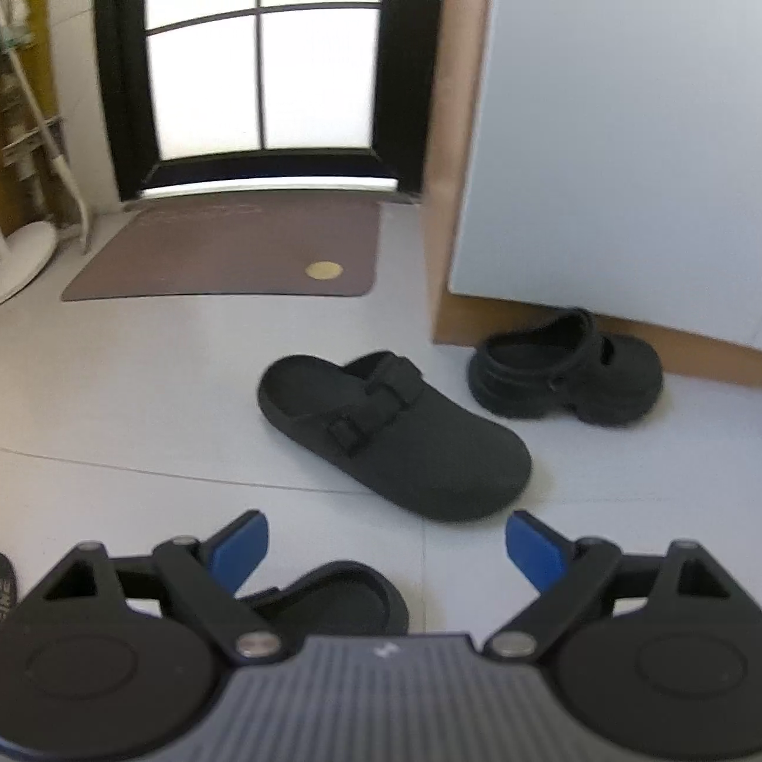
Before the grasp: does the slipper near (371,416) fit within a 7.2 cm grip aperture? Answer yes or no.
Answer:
No
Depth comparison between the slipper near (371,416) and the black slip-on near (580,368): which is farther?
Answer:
The black slip-on
